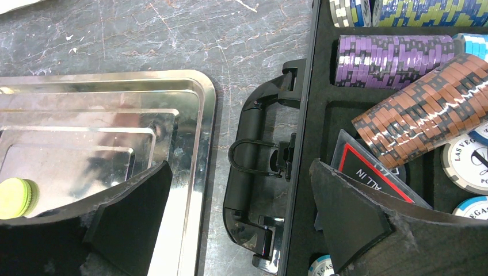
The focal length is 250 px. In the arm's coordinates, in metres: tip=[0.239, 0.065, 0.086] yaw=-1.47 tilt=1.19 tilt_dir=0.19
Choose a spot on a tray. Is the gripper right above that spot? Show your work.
Tray: pixel (92, 126)
Going straight down, the gripper lands at: (259, 182)
Offset right in the image ≈ -0.191 m
Offset up in the image ≈ 0.067 m
Image right, in the arm's axes = (cos(yaw), sin(yaw)) = (cos(-1.47), sin(-1.47)) = (0.101, -0.995)
Image up, in the arm's axes = (-sin(yaw), cos(yaw)) = (0.995, 0.101)
Move = offset right × image right + offset up × image up = -0.191 × (0.101, -0.995) + 0.067 × (0.995, 0.101) = (0.047, 0.197) m
Target = tip + move = (0.239, 0.065) + (0.047, 0.197) = (0.286, 0.262) m
Distance to move = √(0.047² + 0.197²) = 0.203 m
Lined up (within 0.02 m)? 0.203 ≥ 0.02, so no
